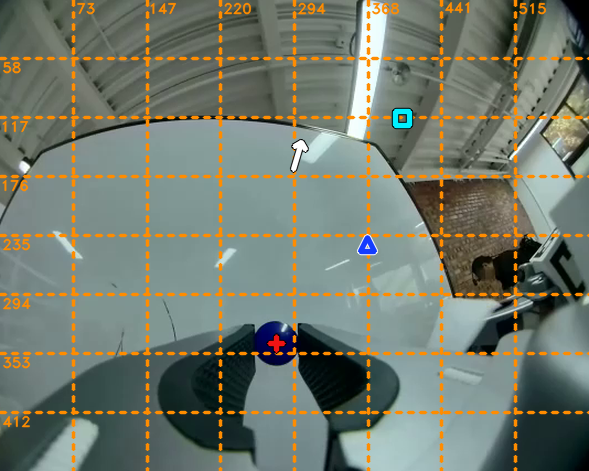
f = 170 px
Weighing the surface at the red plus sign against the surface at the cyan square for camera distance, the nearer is the surface at the red plus sign.
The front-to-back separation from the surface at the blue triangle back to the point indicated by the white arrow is 9.8cm.
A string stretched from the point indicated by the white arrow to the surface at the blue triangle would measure 27.4cm.
